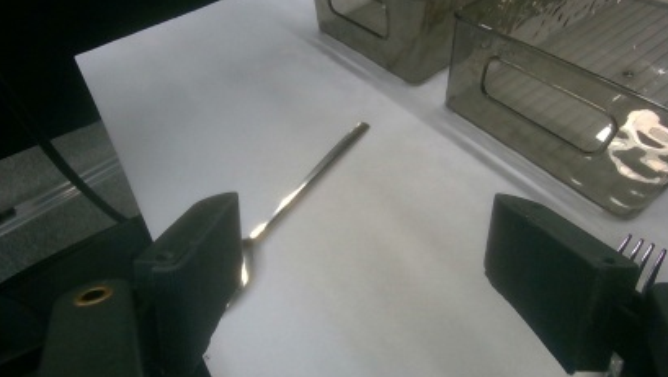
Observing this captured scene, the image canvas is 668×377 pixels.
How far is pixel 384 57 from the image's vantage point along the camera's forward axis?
0.318 metres

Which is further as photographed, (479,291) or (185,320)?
(479,291)

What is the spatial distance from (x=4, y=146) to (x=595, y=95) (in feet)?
5.086

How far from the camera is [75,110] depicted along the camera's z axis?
1.147m

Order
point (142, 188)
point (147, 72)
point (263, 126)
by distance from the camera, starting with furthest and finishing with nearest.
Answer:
point (147, 72) → point (263, 126) → point (142, 188)

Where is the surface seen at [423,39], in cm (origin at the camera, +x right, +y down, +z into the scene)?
(7.0, -11.6, 27.6)

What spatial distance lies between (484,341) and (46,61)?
4.301 ft

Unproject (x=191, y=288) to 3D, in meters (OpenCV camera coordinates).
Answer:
(-0.027, 0.019, 0.068)

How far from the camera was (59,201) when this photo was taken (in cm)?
111.4

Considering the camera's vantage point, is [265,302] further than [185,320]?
Yes

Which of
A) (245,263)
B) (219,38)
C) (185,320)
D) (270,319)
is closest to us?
(185,320)

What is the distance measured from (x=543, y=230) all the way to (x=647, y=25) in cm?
37.2

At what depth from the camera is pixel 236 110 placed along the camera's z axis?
31.7cm

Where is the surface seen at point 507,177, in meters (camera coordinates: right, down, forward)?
(0.117, -0.008, 0.241)

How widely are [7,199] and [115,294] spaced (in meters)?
1.486

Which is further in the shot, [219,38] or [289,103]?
[219,38]

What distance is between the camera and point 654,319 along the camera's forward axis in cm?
5.7

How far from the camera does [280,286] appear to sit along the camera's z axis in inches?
8.32

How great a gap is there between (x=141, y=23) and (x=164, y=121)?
941mm

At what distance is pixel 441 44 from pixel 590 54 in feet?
0.434

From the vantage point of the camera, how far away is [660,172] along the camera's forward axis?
17.9 cm

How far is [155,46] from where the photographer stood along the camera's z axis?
0.401 meters

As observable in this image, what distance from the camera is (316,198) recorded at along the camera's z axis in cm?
24.8
